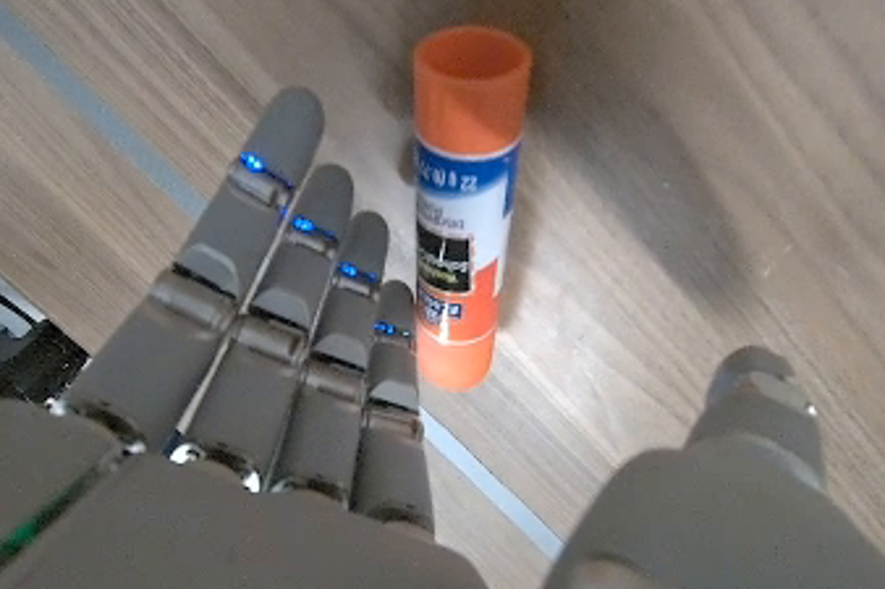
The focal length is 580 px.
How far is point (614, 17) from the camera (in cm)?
12.5
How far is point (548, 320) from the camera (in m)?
0.193
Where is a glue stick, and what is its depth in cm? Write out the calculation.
Pixel: (464, 205)
Edge pixels: (472, 27), (472, 386)
Apparent size = 386 - 27 = 359 px
Actual size ≈ 9.4 cm
Depth = focal length * actual size / apparent size = 580 * 9.4 / 359 = 15.2 cm
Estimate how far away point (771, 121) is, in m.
0.123
